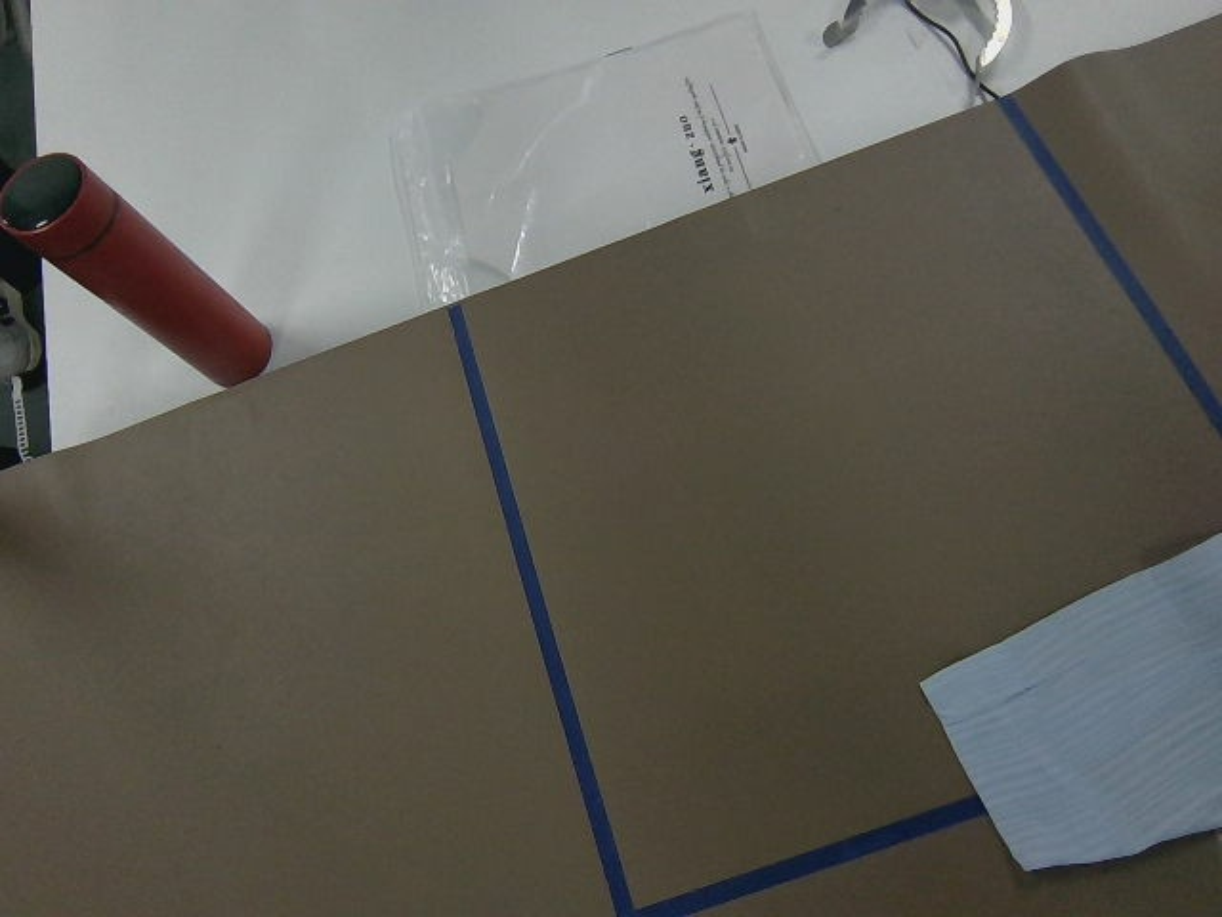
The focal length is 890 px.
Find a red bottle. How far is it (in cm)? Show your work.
Pixel: (134, 268)
Edges: (12, 175), (270, 359)
Size in the image = √((270 - 12)² + (359 - 175)²) = 317 px
True size ≈ 22.1 cm
Depth = focal length × true size / size in the image = 890 × 22.1 / 317 = 62.0 cm
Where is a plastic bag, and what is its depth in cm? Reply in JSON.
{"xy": [594, 155], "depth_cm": 74.6}
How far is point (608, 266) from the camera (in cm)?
58.8
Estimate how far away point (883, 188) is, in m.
0.573
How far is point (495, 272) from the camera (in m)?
0.721
